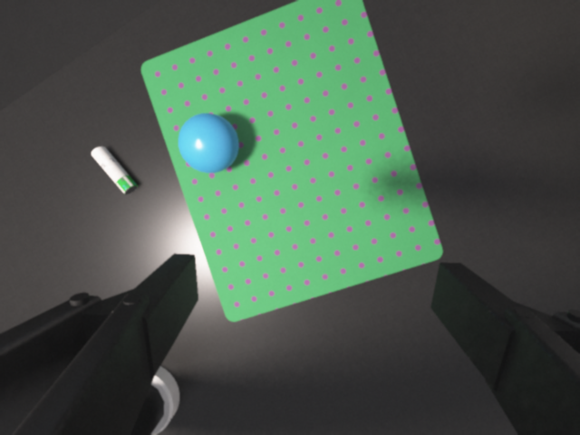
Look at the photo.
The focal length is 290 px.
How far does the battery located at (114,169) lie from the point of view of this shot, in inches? 14.2 in
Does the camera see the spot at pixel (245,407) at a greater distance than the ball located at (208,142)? Yes
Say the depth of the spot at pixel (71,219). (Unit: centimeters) 38.7 cm
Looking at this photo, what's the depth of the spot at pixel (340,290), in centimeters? 36.6 cm
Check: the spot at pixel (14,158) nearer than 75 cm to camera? Yes
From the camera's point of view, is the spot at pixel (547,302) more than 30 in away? No
